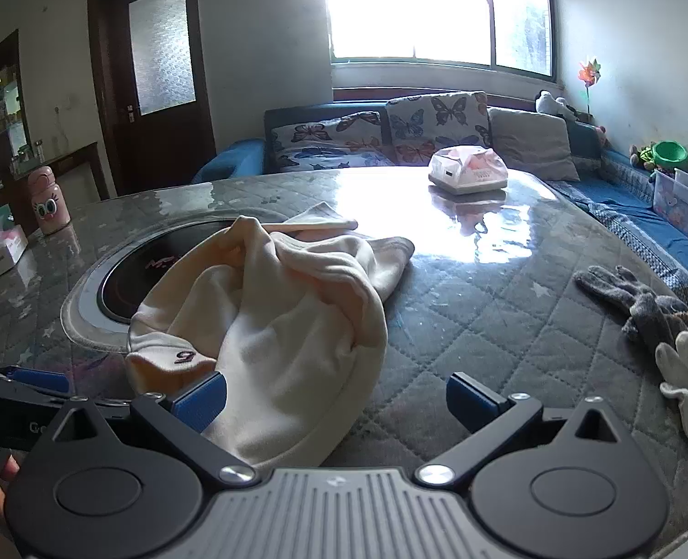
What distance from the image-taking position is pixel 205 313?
24.5 cm

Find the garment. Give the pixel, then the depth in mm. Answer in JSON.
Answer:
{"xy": [281, 324], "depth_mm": 227}

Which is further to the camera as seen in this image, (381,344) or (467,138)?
(467,138)

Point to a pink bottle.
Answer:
[49, 203]

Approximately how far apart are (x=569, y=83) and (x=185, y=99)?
3113 mm

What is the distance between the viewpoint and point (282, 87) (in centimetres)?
181.3

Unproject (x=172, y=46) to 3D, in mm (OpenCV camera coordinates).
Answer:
(-1238, -1722, 1814)

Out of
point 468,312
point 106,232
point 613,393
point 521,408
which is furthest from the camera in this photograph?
point 106,232

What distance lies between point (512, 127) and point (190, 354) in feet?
6.964

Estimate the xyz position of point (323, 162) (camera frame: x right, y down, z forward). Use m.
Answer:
(-0.103, -0.599, 1.662)

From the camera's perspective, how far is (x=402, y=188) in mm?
539

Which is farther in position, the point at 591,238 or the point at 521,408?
the point at 591,238

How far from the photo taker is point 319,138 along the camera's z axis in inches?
69.32

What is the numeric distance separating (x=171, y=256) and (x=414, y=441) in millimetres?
367

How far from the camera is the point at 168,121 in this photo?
78.93 inches

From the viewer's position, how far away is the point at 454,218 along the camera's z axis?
43.5cm

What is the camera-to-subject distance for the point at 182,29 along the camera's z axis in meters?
1.745

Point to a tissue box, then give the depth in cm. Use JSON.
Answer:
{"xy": [467, 170], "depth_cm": 50.0}

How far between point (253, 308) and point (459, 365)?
0.156 m

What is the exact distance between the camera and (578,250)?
0.352 metres
